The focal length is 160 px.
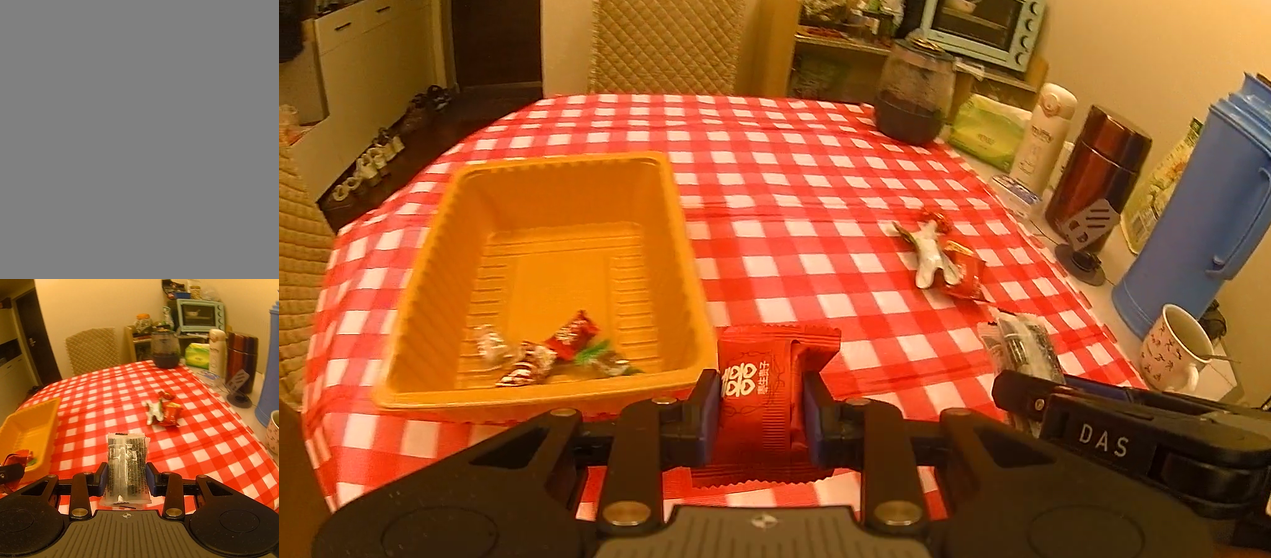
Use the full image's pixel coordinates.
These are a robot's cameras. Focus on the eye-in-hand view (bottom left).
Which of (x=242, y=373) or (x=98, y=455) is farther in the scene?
(x=242, y=373)

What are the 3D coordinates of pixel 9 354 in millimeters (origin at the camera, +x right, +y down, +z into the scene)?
(-2359, -1254, 2070)

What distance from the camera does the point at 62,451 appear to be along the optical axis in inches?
13.58

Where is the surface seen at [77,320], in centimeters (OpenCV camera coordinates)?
(-55.1, -92.7, 121.8)

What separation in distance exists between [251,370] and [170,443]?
1.233ft

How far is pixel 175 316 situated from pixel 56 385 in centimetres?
108.8

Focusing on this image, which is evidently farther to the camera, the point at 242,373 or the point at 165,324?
the point at 165,324

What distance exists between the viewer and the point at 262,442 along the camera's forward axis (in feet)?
0.955

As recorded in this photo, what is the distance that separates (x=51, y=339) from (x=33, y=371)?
1.951 metres

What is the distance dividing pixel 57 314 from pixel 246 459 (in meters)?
1.688

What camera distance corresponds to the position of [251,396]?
442mm

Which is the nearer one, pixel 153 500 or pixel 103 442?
pixel 153 500

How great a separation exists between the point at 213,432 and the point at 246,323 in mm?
1155

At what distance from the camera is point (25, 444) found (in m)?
0.379

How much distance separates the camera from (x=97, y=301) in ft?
3.769

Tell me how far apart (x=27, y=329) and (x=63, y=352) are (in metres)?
2.083

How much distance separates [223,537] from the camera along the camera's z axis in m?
0.038

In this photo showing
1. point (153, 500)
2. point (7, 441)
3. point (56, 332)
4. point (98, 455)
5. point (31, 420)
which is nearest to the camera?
point (153, 500)

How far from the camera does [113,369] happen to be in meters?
0.749

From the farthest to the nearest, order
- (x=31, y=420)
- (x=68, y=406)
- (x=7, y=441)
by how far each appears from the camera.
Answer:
(x=68, y=406), (x=31, y=420), (x=7, y=441)

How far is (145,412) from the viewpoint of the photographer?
430mm

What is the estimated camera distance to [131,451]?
5.71 inches

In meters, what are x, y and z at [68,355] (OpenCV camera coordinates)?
(-0.577, -0.534, 1.171)
